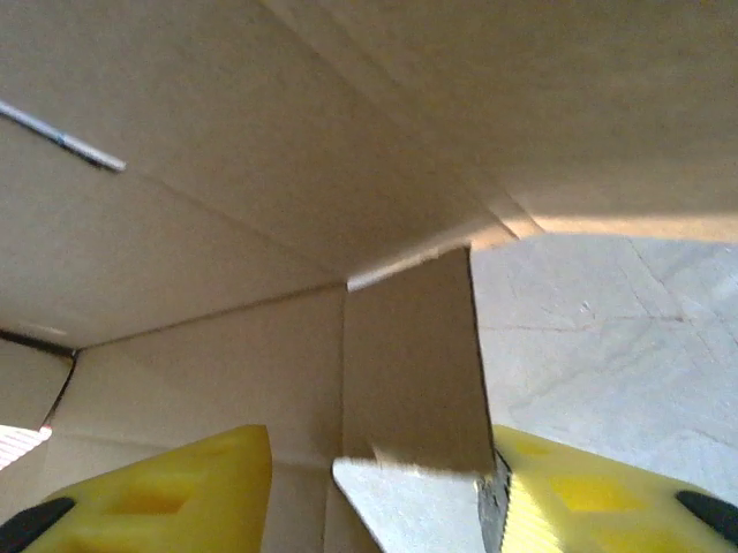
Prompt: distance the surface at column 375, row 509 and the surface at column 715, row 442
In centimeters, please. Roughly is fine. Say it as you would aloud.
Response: twenty centimetres

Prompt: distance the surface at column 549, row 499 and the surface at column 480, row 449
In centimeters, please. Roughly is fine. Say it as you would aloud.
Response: two centimetres

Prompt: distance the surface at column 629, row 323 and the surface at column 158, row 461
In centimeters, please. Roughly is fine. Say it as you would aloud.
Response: nineteen centimetres

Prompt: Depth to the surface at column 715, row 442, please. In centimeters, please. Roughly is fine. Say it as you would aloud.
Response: eighteen centimetres

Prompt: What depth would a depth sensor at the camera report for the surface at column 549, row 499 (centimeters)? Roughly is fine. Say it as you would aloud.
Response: six centimetres

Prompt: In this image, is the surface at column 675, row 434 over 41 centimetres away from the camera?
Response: no

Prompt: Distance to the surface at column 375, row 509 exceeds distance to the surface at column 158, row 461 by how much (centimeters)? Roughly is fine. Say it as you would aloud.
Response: twenty-two centimetres

